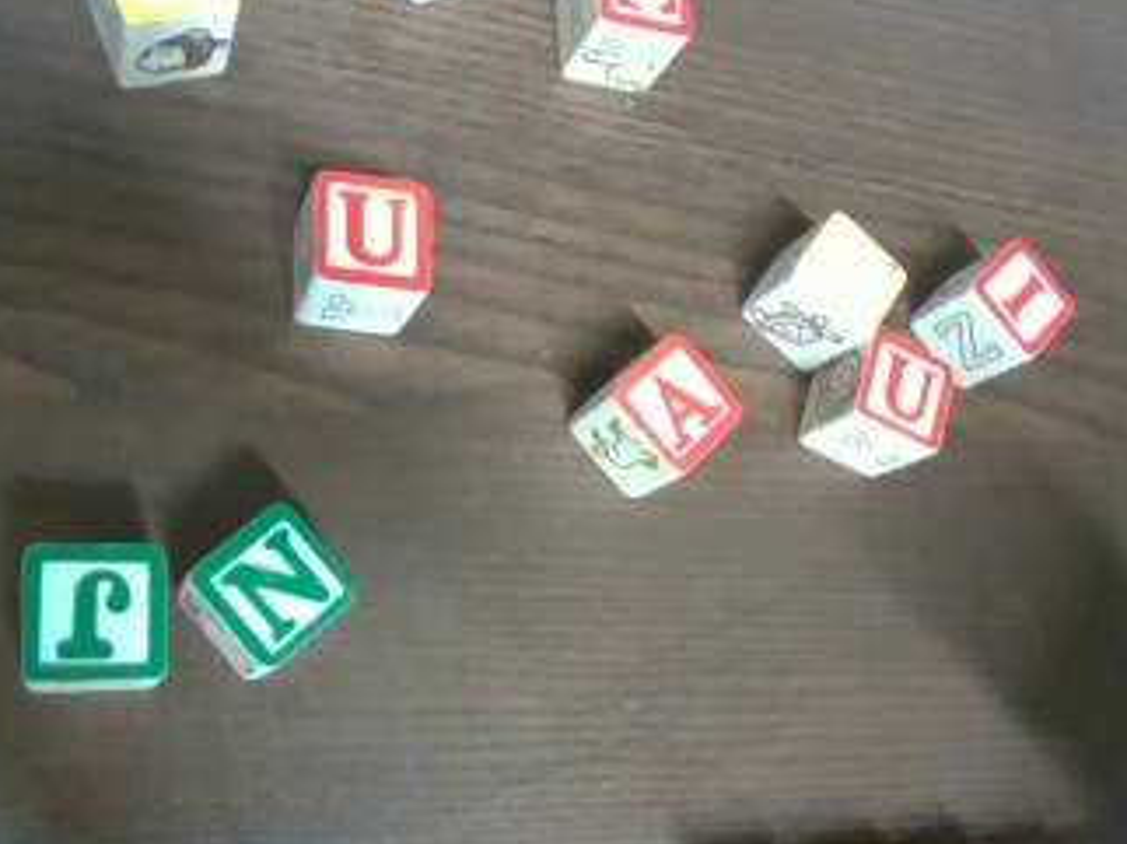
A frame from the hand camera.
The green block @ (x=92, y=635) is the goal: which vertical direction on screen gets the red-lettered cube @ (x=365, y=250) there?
down

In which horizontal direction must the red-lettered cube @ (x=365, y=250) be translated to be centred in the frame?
right

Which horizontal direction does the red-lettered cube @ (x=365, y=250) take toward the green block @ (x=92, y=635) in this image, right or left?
left

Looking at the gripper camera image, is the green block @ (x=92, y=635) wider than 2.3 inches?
no

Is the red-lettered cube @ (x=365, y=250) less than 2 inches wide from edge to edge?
yes

